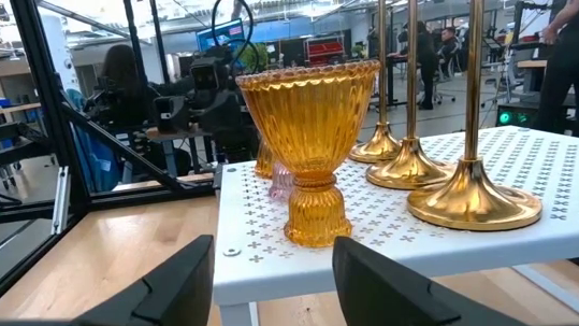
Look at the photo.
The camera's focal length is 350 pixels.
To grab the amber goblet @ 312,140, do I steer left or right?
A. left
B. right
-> B
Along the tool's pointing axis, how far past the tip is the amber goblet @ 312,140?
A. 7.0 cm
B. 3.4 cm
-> A
